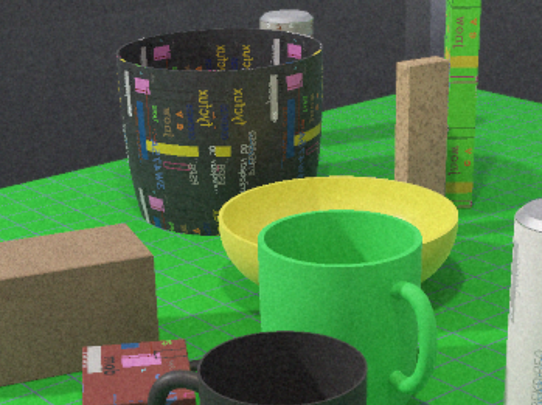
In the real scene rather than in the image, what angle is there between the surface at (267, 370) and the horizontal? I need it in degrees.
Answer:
88°
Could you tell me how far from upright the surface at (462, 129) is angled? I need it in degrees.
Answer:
0°
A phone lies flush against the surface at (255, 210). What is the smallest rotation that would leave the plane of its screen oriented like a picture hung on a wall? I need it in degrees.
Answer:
13°
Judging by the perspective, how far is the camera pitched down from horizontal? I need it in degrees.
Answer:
19°
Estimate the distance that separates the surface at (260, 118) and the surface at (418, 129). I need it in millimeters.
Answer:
126mm
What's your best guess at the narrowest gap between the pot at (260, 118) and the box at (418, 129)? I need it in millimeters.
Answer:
78mm
